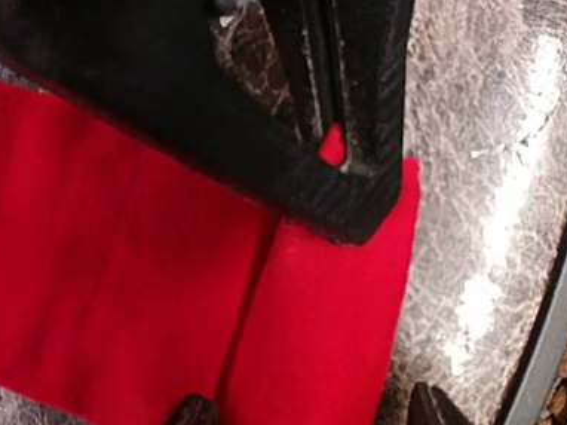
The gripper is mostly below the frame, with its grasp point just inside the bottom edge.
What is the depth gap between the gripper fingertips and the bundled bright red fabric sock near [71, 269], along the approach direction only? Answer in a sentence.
Moving straight along its axis, the tool tip reaches the level of the bundled bright red fabric sock near [71, 269] after 3.0 centimeters.
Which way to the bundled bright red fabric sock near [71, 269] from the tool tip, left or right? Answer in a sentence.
Horizontally, the bundled bright red fabric sock near [71, 269] is offset from the gripper to the left.
